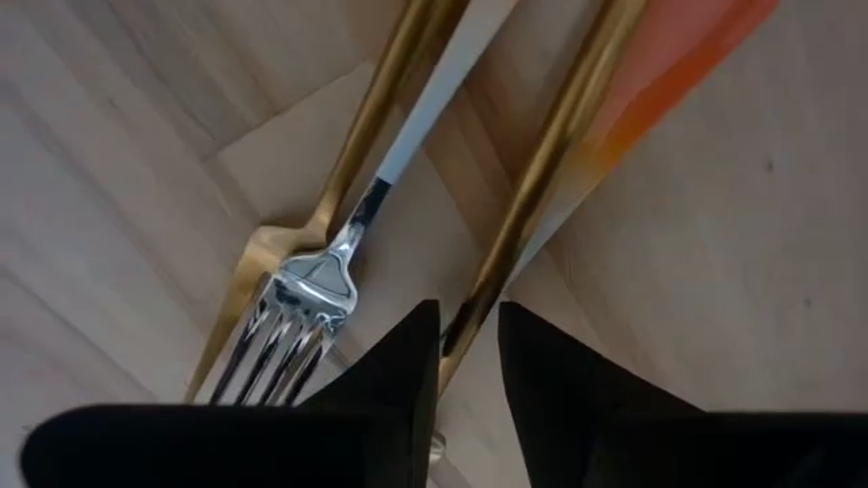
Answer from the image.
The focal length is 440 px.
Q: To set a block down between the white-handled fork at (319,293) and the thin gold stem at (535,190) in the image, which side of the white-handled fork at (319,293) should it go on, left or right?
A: Right
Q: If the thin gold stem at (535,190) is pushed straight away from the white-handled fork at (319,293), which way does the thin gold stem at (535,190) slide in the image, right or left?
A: Right
